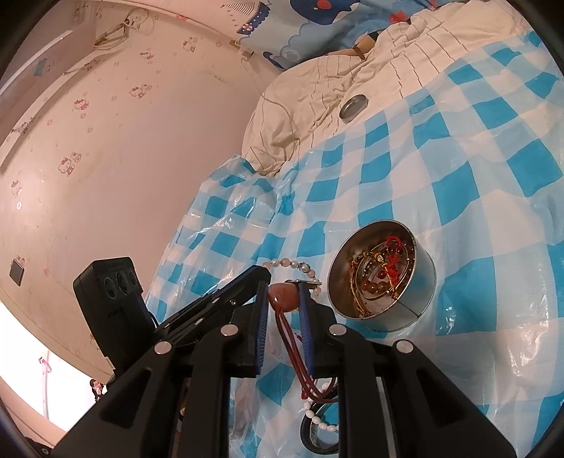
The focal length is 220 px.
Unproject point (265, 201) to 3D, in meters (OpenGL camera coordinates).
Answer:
(-0.044, 0.089, -0.542)

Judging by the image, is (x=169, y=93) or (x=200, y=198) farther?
(x=169, y=93)

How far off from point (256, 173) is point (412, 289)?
0.62m

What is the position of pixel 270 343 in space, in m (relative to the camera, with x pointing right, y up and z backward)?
(-0.019, -0.163, -0.303)

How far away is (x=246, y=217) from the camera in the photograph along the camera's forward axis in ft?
1.77

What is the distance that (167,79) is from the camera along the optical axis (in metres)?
0.84

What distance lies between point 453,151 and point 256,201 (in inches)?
17.73

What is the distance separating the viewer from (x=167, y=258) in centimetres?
55.8

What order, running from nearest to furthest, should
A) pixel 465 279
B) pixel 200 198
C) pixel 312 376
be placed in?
pixel 312 376 < pixel 465 279 < pixel 200 198

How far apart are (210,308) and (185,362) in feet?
0.28

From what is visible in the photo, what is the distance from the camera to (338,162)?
411mm

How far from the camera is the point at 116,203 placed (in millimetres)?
679

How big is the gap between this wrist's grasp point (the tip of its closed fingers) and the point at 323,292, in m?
0.15

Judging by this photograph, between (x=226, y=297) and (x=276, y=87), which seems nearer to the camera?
(x=226, y=297)

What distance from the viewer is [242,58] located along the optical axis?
823mm

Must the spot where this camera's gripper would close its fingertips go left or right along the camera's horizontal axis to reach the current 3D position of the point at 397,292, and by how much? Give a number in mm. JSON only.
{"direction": "right", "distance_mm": 98}

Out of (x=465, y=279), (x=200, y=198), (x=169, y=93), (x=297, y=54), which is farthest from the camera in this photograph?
(x=169, y=93)

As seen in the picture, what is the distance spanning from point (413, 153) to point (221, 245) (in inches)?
17.46

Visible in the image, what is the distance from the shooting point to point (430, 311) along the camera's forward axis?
145 mm

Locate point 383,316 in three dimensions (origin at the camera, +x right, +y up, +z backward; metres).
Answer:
(0.078, -0.062, -0.148)

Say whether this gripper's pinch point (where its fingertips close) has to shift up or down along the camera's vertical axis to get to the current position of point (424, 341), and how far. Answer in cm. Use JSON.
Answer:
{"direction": "down", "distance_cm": 5.0}

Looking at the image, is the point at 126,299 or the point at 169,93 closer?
the point at 126,299

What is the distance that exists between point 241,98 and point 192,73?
35.7 centimetres

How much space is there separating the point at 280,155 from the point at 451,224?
0.67 metres

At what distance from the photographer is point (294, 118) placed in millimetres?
738

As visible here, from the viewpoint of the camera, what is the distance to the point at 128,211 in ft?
2.32

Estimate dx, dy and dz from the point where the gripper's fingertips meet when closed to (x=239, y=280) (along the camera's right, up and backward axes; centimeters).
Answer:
(-3.7, 0.0, -4.3)
